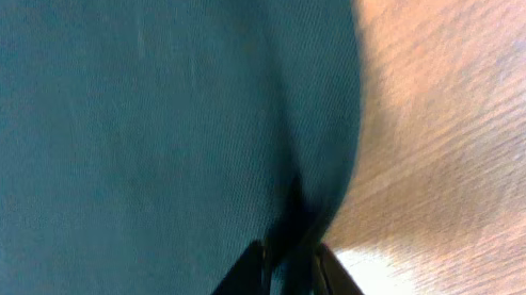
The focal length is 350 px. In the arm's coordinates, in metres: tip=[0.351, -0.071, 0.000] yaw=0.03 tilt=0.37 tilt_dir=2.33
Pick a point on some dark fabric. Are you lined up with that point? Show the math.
Dark fabric: at (155, 83)
Spot straight below the gripper: (294, 242)
Offset right in the image: about -0.044 m
Offset up in the image: about 0.046 m
Image right, in the arm's axes = (cos(yaw), sin(yaw)) = (cos(0.03), sin(0.03)) = (1.000, 0.030)
Image up, in the arm's axes = (-sin(yaw), cos(yaw)) = (-0.030, 1.000)
Move = offset right * image right + offset up * image up = -0.044 * (1.000, 0.030) + 0.046 * (-0.030, 1.000) = (-0.045, 0.045) m
Goal = tip + move = (0.351, -0.071) + (-0.045, 0.045) = (0.306, -0.026) m
Distance to move = sqrt((-0.045)^2 + 0.045^2) = 0.064 m
Lined up (within 0.02 m)? 0.064 >= 0.02, so no
